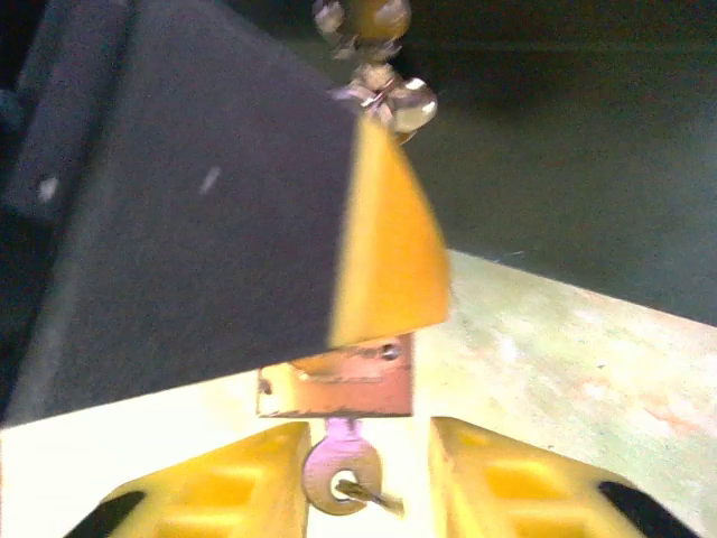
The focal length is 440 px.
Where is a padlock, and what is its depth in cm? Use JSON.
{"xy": [336, 387], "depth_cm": 8.0}
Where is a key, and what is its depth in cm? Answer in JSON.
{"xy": [336, 480], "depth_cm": 8.1}
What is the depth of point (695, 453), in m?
0.140
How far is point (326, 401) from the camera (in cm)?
7.9
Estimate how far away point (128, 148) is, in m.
0.052
